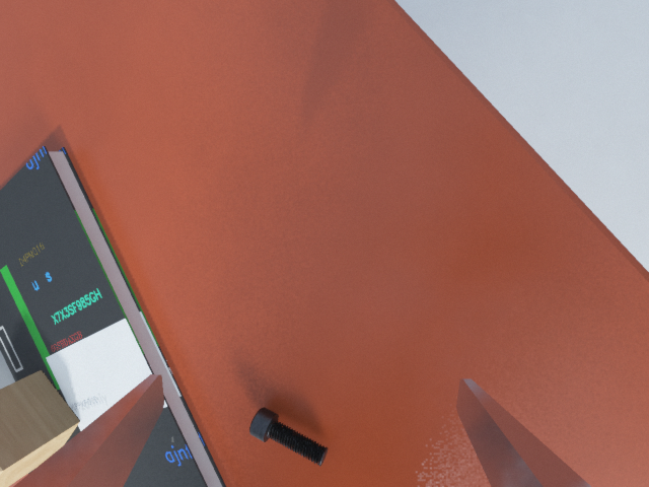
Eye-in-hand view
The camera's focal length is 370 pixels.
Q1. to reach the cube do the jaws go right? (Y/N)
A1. N.

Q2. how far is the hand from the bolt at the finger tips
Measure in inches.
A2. Measured at the fingertips, my distance to the bolt is 3.1 in.

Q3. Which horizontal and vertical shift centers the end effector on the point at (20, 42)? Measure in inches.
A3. To point right at the point at (20, 42), I need to shift 5.9 in left and 4.5 in up.

